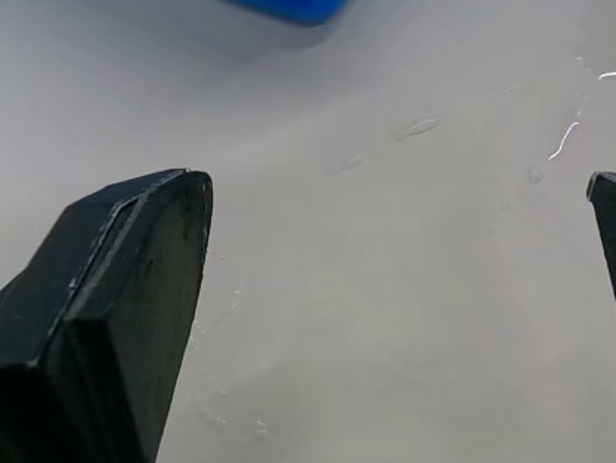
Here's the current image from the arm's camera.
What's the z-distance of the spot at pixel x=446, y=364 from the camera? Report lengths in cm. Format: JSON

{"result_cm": 13.6}

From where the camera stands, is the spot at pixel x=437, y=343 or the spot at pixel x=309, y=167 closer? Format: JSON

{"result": "spot at pixel x=437, y=343"}

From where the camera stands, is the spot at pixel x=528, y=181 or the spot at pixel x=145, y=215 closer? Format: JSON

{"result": "spot at pixel x=145, y=215"}

